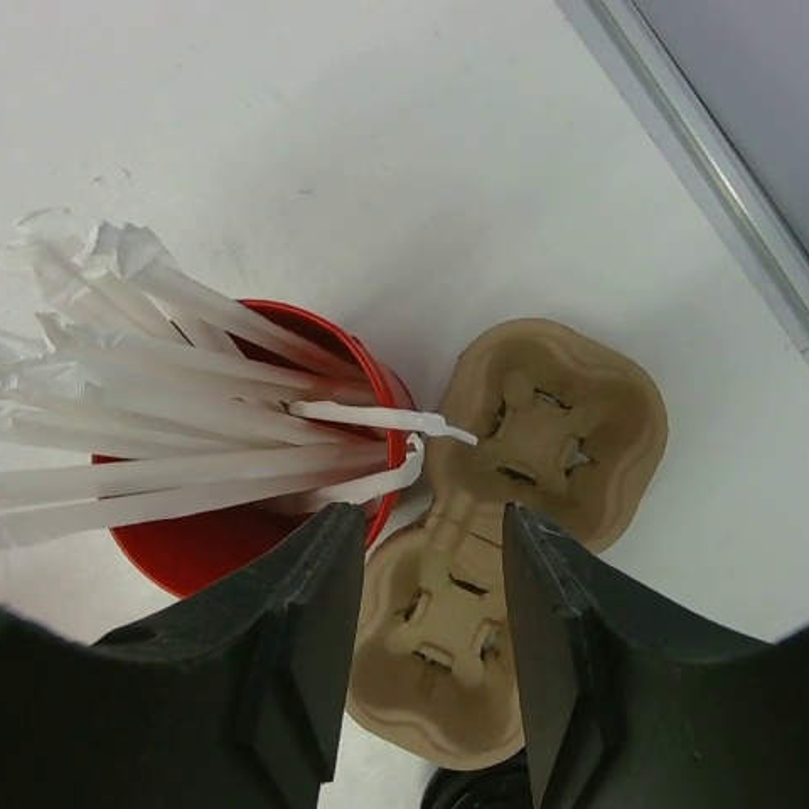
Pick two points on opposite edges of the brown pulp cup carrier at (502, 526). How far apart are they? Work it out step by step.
Real size ~ 21.0 cm
Edges: (397, 743), (592, 341)
Apparent size = sqrt((592 - 397)**2 + (743 - 341)**2) = 447 px
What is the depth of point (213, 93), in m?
0.382
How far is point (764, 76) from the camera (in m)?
0.357
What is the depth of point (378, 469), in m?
0.318
